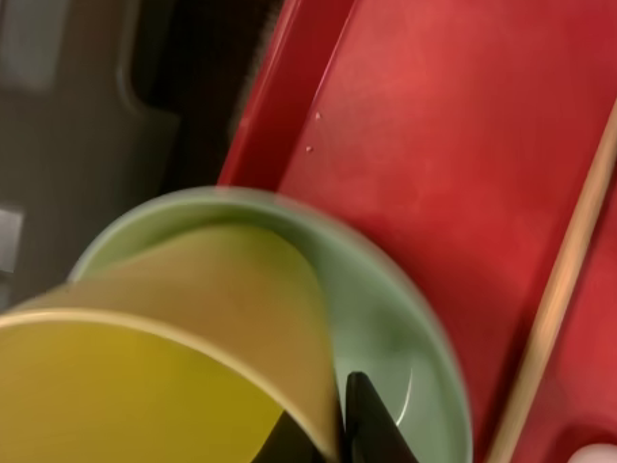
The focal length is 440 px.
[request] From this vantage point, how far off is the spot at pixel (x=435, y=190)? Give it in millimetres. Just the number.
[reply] 138
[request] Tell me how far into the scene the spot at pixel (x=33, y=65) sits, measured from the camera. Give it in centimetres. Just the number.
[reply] 12.2
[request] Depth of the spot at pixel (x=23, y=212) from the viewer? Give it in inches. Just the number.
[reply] 5.7
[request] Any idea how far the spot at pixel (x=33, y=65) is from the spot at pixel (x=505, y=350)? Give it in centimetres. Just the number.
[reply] 16.0
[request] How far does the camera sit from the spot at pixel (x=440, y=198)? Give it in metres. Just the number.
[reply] 0.138
